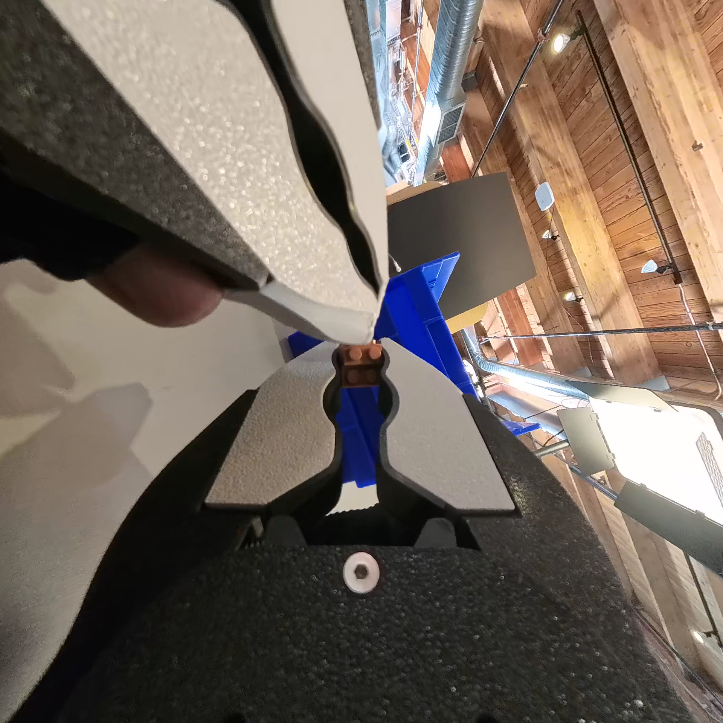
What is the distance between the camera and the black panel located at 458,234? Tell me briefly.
Measured from the camera, the black panel located at 458,234 is 71.6 centimetres away.
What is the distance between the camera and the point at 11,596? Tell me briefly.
Measured from the camera, the point at 11,596 is 7.9 centimetres away.
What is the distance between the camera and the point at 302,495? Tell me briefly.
Measured from the camera, the point at 302,495 is 6.7 centimetres away.
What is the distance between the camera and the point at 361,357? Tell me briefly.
Measured from the camera, the point at 361,357 is 11.5 centimetres away.
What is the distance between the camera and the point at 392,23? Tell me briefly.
Measured from the camera, the point at 392,23 is 491.0 centimetres away.
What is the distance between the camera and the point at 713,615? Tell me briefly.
Measured from the camera, the point at 713,615 is 343.1 centimetres away.
